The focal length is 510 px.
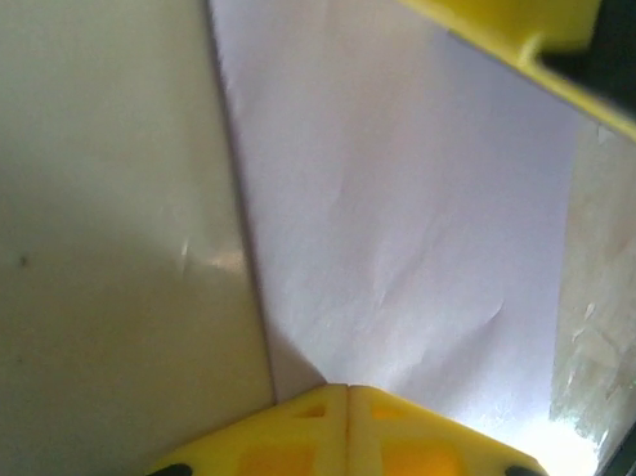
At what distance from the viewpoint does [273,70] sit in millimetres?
65

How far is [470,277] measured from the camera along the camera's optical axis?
0.115m

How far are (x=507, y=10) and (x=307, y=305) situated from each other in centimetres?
5.4

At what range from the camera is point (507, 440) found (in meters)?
0.165

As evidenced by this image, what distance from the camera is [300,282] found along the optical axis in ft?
0.260

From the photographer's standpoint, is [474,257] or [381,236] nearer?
[381,236]

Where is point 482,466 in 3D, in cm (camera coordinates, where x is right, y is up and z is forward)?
(2.1, -2.9, 6.4)

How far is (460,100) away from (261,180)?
4.6cm

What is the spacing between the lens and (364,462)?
0.065 meters

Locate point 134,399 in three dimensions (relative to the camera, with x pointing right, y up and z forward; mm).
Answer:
(-23, -20, 65)

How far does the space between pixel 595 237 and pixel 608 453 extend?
0.640 feet

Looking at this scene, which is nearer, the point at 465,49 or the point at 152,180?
the point at 152,180

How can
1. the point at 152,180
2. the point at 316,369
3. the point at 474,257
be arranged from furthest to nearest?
the point at 474,257 > the point at 316,369 > the point at 152,180

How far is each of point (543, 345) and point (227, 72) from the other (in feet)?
0.468

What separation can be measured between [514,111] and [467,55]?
0.92 inches

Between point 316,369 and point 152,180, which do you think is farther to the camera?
point 316,369

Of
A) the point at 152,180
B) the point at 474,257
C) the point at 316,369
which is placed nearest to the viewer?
the point at 152,180

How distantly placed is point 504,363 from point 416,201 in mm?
75

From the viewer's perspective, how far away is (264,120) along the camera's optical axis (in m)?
0.066

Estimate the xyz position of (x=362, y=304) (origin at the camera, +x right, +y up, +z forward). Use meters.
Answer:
(0.008, -0.012, 0.091)

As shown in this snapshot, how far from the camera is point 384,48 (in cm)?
7.6

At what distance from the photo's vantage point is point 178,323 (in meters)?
0.067

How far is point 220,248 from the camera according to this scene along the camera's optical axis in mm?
67
